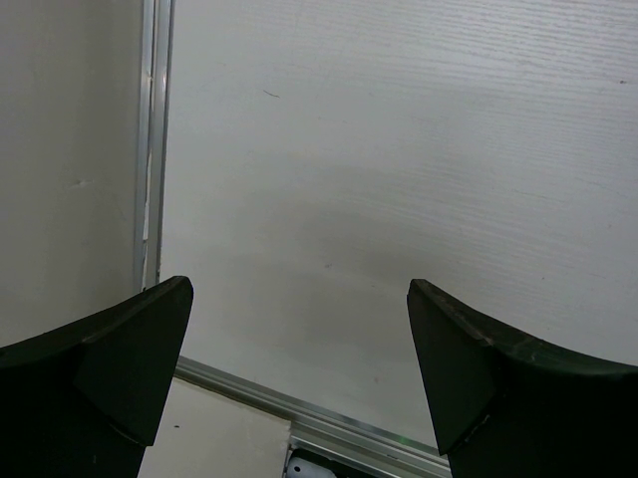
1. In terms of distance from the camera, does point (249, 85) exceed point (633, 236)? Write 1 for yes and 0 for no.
1
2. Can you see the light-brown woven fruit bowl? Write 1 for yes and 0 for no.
0
